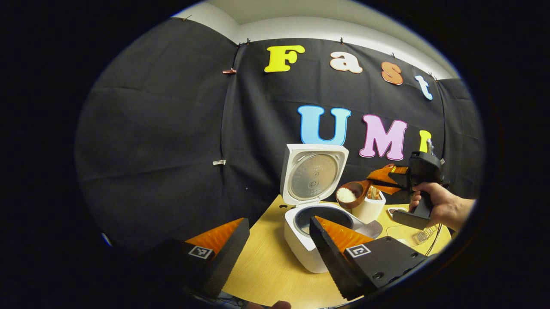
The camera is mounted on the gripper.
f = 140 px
Measured in 3D, the distance from the white rice cooker @ (x=300, y=240) to the white chopstick holder @ (x=371, y=210) is 41.0 cm.
The photo places the dark inner pot @ (x=324, y=214) at a depth of 48.9 cm.
The surface at (x=252, y=243) appears at a camera distance of 43.0 cm.
Between the white rice cooker @ (x=300, y=240) and the surface at (x=293, y=118), the one more in the foreground is the white rice cooker @ (x=300, y=240).
The estimated depth of the white chopstick holder @ (x=371, y=210) from the camera is 47.8 cm.
The surface at (x=191, y=150) sits deeper in the scene than the surface at (x=292, y=252), by 29.0 cm.
